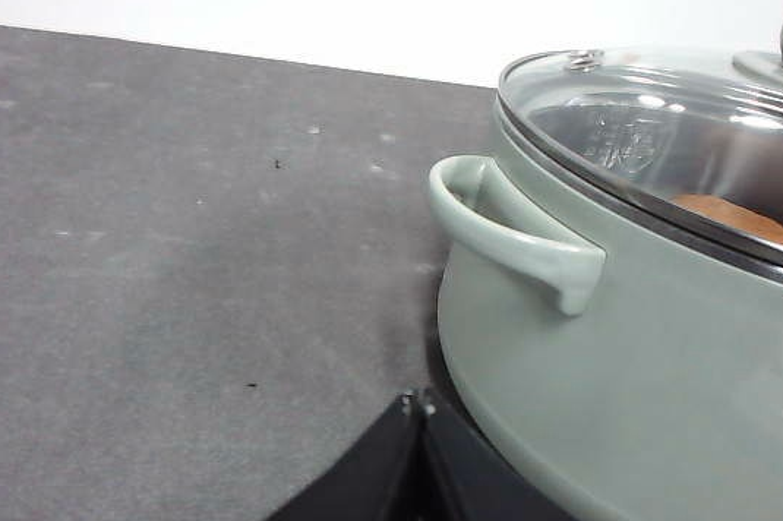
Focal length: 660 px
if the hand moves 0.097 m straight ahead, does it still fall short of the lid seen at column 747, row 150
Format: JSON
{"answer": true}

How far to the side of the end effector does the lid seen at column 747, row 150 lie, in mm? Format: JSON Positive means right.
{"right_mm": 163}

